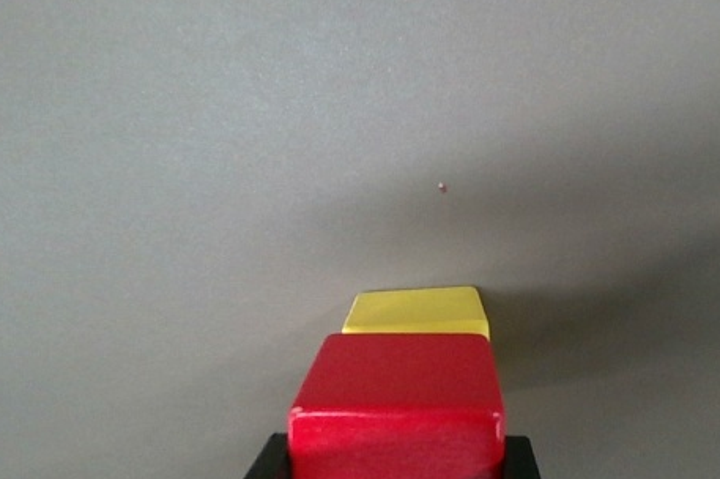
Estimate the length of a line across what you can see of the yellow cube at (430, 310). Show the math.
True span ≈ 5.2 cm
Opposite edges: (351, 307), (485, 313)
Apparent span = √((485 - 351)² + (313 - 307)²) = 134 px
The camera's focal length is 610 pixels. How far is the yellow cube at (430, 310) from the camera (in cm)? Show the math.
Distance from the camera = focal length × true span / apparent span = 610 × 5.2 / 134 = 23.7 cm
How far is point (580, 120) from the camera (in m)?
0.243
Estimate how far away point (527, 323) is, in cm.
25.6
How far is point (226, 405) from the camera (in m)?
0.259
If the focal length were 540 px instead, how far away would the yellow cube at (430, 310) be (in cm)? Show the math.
Distance from the camera = focal length × true span / apparent span = 540 × 5.2 / 134 = 21.0 cm
